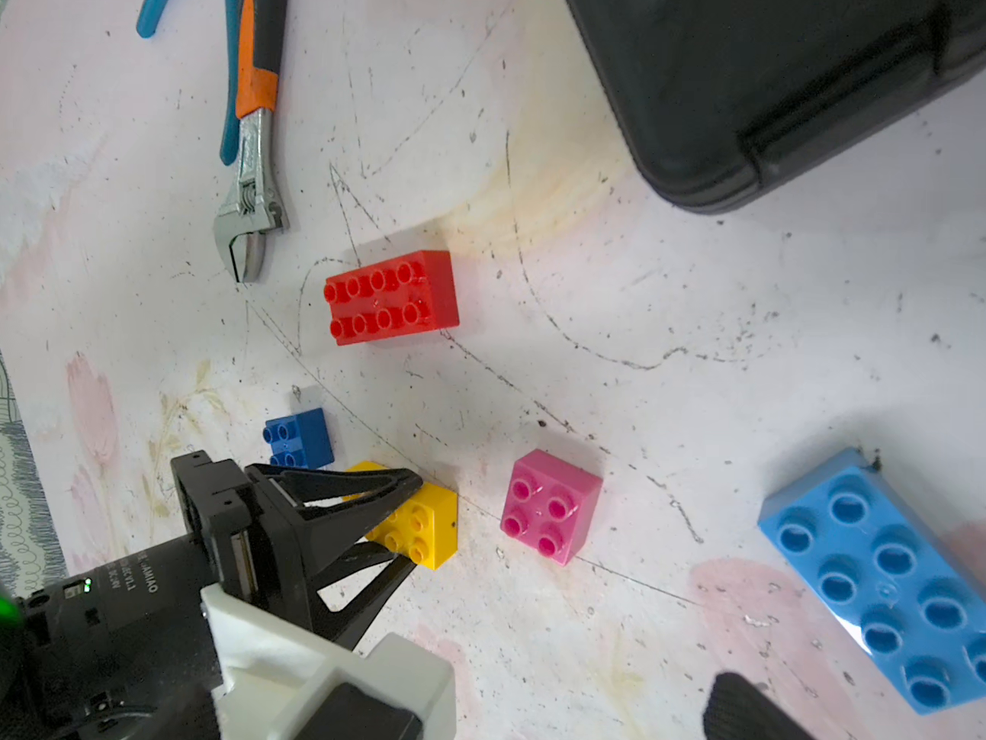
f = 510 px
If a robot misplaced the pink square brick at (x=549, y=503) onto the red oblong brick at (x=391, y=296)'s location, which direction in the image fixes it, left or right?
right
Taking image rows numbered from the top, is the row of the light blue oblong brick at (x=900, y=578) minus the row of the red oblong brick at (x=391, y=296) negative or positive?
positive
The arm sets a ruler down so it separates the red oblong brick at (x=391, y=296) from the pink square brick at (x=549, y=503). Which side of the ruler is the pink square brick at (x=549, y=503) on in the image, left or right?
right
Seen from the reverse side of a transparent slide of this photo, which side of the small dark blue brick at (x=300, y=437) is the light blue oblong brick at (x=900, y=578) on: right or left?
left
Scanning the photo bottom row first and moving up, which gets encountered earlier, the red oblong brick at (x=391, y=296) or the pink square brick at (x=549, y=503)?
the pink square brick
